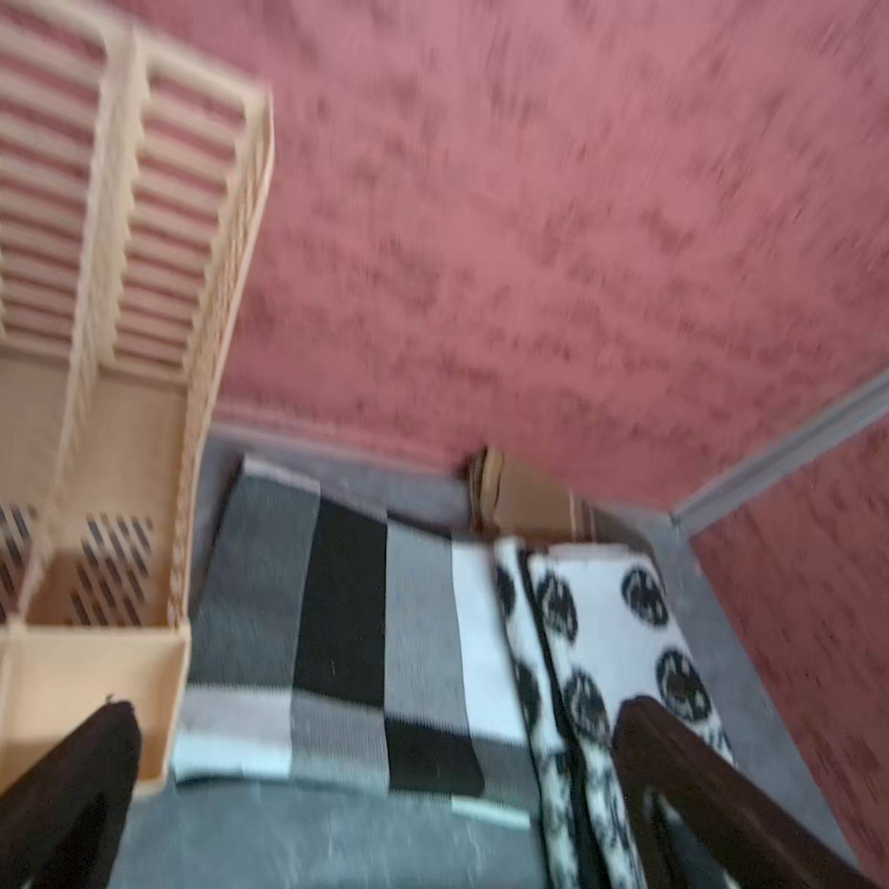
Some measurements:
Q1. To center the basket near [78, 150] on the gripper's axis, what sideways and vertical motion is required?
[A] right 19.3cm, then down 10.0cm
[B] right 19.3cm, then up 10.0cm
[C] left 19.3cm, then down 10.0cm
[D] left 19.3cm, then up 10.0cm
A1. D

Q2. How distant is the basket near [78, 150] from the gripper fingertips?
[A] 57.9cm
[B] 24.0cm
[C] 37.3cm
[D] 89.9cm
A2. C

